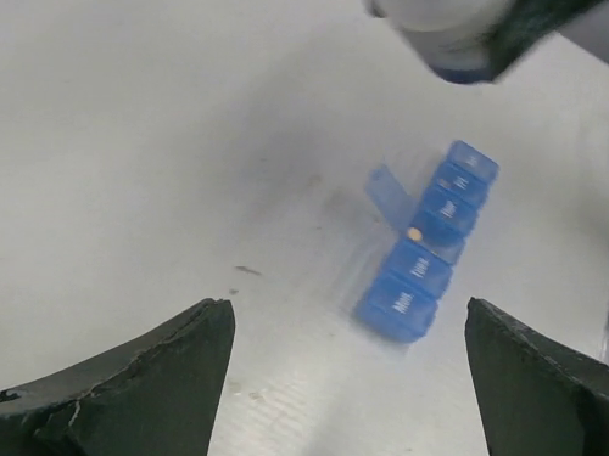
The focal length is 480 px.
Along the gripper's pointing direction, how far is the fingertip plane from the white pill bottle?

7.1 cm.

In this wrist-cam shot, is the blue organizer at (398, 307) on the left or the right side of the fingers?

Right.

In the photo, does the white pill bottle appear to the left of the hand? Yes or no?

No.

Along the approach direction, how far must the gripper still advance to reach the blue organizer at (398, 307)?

6.8 cm.

